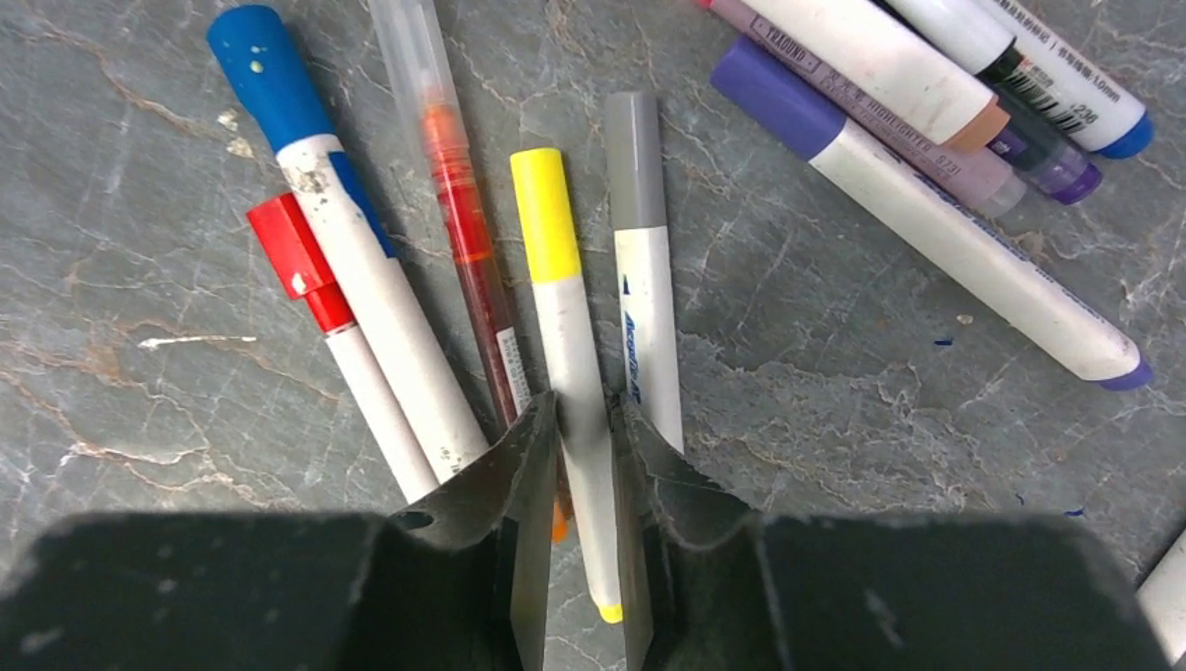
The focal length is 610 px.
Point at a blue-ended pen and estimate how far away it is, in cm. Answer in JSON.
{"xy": [249, 38], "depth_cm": 13.3}
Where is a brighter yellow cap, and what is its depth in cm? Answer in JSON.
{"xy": [537, 167], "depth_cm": 13.8}
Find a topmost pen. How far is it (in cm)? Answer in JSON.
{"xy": [842, 28], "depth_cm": 11.8}
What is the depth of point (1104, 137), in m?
0.128
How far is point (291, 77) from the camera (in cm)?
13.6
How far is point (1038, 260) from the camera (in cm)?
14.3
